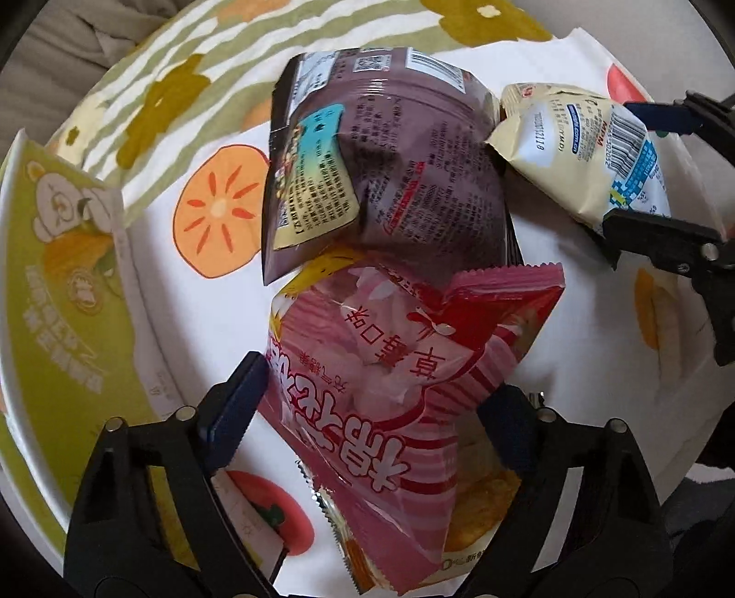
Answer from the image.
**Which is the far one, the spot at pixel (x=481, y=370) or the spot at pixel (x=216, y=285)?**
Looks like the spot at pixel (x=216, y=285).

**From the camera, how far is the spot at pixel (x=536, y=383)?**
Close to 12.1 centimetres.

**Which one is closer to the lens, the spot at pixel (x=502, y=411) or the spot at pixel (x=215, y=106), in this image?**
Looks like the spot at pixel (x=502, y=411).

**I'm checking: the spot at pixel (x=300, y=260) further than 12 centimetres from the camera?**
No

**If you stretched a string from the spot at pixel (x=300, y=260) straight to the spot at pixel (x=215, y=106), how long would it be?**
I get 41.8 centimetres.

